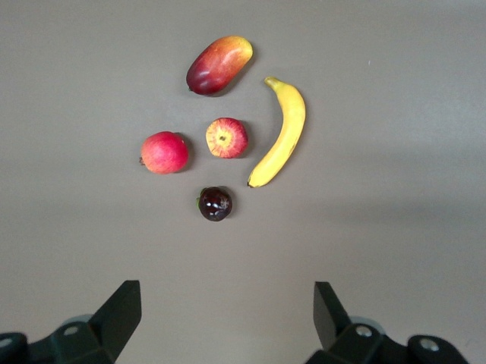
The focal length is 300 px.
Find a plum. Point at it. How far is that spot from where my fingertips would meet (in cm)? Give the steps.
Where the fingertips would meet: at (226, 296), depth: about 16.4 cm
Plum: at (216, 204), depth: about 51.1 cm
Forward = object depth - fingertip depth = 51.1 - 16.4 = 34.7 cm
Right of the fingertips: about -3.9 cm
Down from the fingertips: about -2.9 cm
Total distance = sqrt(forward^2 + right^2 + down^2) = sqrt(34.7^2 + (-3.9)^2 + (-2.9)^2) = 35.0 cm
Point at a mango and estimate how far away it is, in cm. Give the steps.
Location: (219, 64)
Opposite edges: (194, 91), (243, 37)
Size in pixels = sqrt((243 - 194)^2 + (91 - 37)^2) = 73 px
Actual size: about 11.7 cm
Distance from the camera = focal length * actual size / size in pixels = 300 * 11.7 / 73 = 48.1 cm
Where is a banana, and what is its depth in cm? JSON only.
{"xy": [282, 133], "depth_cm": 49.1}
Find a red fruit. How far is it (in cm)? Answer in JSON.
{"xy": [164, 152], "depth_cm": 49.3}
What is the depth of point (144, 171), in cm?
57.4
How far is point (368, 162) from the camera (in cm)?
50.8
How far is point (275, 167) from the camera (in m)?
0.50
